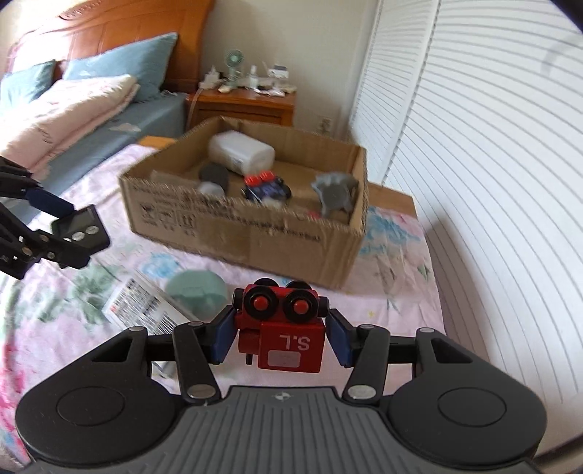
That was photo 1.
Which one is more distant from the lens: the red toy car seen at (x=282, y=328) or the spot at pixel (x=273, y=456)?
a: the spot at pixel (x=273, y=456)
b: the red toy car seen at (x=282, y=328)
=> b
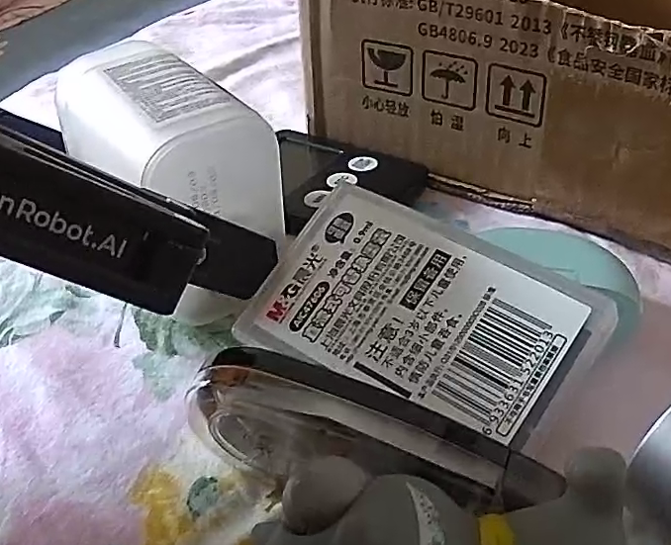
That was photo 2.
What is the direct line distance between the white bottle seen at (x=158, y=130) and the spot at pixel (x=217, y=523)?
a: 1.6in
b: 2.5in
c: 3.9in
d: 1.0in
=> c
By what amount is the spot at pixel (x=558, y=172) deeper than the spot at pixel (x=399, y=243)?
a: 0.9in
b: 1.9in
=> b
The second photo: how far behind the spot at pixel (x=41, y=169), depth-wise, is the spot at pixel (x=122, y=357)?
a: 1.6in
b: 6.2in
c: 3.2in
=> c
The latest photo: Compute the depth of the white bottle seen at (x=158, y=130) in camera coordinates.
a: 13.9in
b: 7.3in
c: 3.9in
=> b
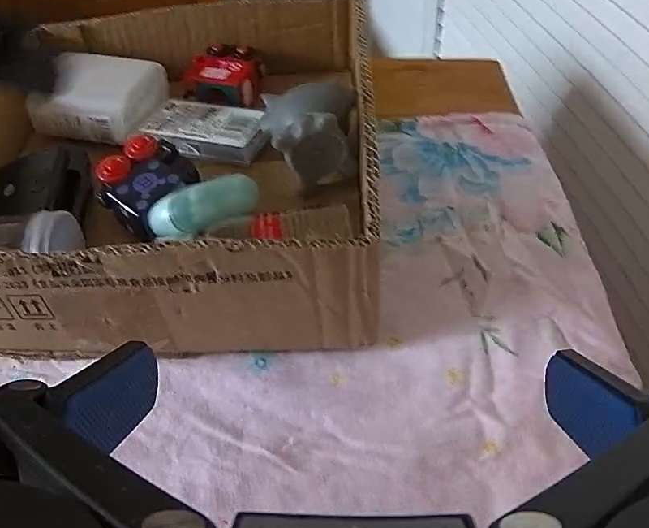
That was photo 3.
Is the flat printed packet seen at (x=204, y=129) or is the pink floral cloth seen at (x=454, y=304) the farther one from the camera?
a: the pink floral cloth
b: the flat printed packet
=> b
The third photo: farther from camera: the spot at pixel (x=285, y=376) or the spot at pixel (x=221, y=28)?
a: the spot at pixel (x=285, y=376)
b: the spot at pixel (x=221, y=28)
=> b
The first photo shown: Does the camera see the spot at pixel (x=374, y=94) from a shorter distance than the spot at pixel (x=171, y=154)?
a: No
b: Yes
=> a
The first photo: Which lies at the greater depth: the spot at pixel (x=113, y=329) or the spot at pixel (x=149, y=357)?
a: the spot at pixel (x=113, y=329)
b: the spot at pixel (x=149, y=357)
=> a
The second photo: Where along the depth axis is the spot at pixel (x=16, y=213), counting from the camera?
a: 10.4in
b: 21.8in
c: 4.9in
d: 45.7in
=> c
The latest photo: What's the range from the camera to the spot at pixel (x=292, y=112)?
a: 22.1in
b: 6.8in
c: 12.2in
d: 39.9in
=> c
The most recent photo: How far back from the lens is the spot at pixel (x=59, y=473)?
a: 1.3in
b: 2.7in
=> b
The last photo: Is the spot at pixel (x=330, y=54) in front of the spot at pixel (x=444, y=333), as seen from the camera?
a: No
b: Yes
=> a
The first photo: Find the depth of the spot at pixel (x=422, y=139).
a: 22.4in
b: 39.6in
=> a
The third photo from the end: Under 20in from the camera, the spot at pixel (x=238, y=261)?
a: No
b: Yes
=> b
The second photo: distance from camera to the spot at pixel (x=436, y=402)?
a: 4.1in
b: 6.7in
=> b
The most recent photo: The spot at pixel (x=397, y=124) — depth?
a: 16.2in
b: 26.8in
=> a
